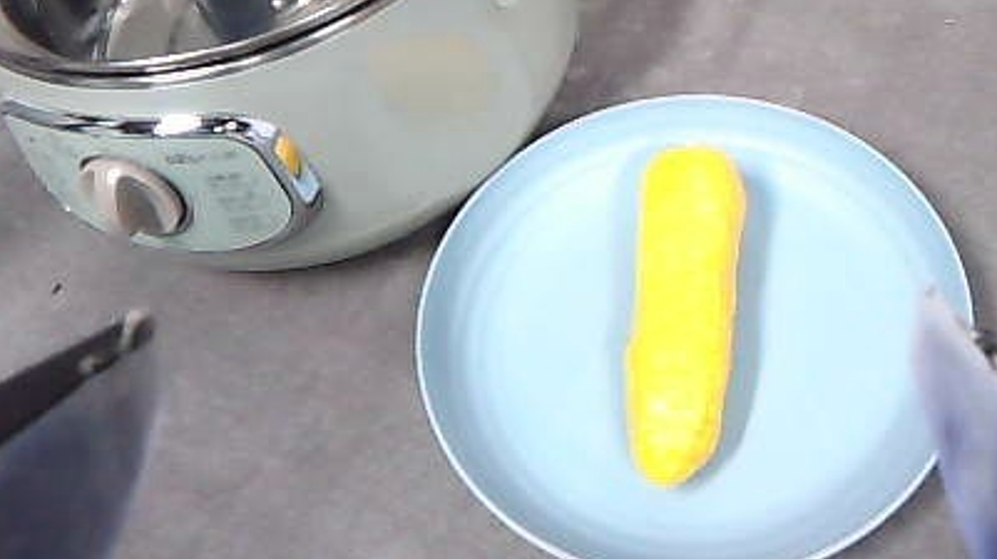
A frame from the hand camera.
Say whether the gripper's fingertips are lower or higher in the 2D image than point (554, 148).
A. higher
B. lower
B.
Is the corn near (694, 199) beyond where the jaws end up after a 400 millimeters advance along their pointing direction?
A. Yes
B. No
B.
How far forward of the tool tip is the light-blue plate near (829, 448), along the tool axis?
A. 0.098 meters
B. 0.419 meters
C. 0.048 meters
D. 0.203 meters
D.
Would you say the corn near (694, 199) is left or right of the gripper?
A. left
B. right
B.
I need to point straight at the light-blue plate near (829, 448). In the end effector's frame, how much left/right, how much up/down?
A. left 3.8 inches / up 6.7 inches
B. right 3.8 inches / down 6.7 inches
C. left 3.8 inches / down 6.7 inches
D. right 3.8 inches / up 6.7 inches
B.
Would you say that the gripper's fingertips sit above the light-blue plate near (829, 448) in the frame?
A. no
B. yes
B.
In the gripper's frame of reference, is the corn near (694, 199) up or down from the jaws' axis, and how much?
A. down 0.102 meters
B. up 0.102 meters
A.
